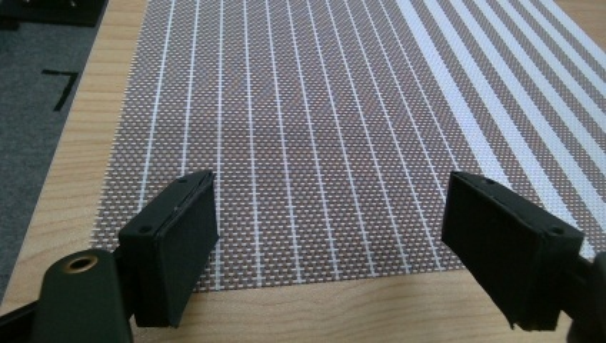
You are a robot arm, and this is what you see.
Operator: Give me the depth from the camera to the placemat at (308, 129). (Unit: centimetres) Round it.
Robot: around 14 cm
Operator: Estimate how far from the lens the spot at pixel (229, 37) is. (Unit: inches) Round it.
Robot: around 6 in
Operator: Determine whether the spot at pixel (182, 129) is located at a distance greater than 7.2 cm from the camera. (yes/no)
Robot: yes
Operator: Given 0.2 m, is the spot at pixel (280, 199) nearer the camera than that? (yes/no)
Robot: yes
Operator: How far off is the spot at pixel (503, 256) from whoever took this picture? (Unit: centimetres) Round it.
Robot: around 7 cm
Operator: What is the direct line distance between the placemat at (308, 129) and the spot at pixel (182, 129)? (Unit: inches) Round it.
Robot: around 2 in
